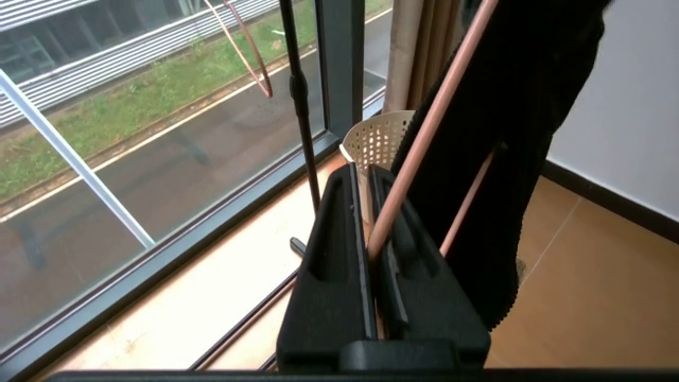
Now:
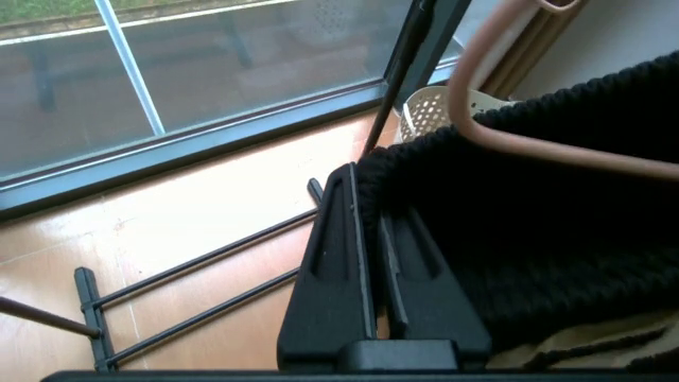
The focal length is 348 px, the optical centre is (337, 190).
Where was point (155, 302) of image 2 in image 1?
out of view
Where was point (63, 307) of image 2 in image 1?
out of view
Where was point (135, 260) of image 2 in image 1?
hidden
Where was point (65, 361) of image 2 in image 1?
out of view
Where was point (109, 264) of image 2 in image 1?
out of view
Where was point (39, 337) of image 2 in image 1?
out of view
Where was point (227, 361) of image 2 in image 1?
out of view
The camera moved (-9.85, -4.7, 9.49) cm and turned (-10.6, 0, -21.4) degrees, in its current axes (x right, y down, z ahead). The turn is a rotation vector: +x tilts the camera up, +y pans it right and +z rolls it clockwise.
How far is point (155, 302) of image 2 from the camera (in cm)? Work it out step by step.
Same point in image 1: out of view, so can't triangulate
Estimated depth ≈ 100.5 cm
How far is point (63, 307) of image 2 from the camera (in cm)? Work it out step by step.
Same point in image 1: out of view, so can't triangulate
Estimated depth ≈ 97.5 cm
